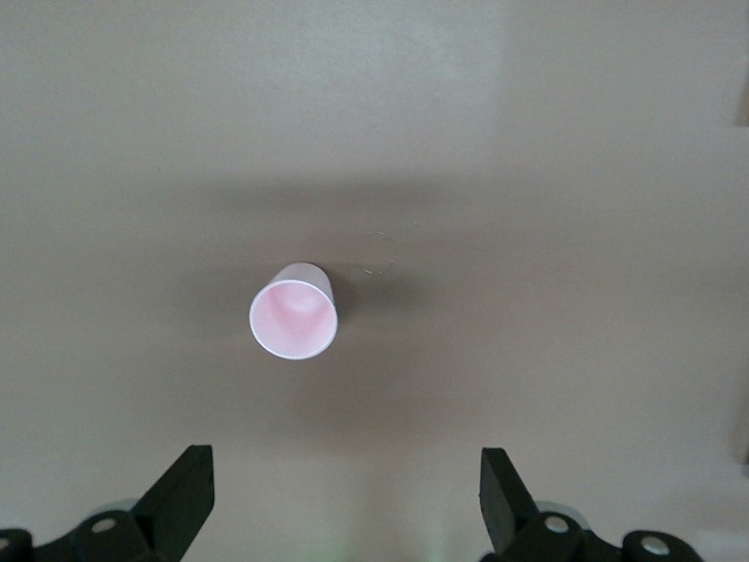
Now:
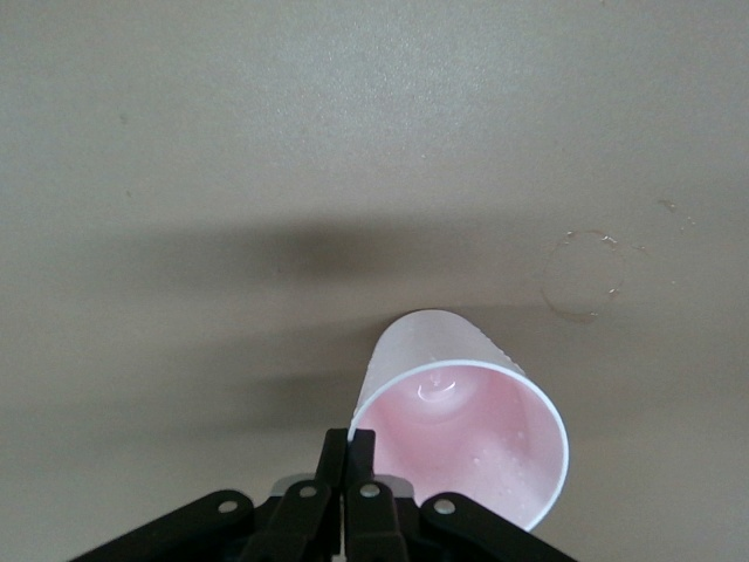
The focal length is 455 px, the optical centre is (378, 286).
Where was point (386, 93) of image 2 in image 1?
[281, 165]
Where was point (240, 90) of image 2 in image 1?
[214, 159]
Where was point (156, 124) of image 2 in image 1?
[175, 171]
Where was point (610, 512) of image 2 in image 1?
[394, 372]
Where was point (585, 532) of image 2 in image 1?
[382, 381]
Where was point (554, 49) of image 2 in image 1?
[358, 151]
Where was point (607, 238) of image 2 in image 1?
[387, 237]
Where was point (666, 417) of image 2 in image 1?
[420, 326]
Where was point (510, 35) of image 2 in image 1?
[338, 144]
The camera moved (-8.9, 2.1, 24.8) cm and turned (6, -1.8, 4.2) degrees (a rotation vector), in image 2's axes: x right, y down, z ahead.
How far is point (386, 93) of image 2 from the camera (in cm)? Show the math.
Same point in image 1: (281, 165)
Lens distortion: small
Corrected for the turn = (281, 165) rotated by (-6, 1.8, -4.2) degrees = (291, 222)
Disparity in y = 222 - 93 = 129 px
Pixels from centre = 222 - 286 = -64 px
Depth = (focal length · move down - pixels from centre · move ahead) / disparity = (455 · 2.1 - (-64) · 24.8) / 129 = (955.5 - (-1587.2)) / 129 = 2542.7 / 129 = 19.7 cm
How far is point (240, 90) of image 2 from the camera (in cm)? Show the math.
Same point in image 1: (214, 159)
Lens distortion: small
Corrected for the turn = (214, 159) rotated by (-6, 1.8, -4.2) degrees = (227, 221)
Disparity in y = 221 - 90 = 131 px
Pixels from centre = 221 - 286 = -65 px
Depth = (focal length · move down - pixels from centre · move ahead) / disparity = (455 · 2.1 - (-65) · 24.8) / 131 = (955.5 - (-1612)) / 131 = 2567.5 / 131 = 19.6 cm
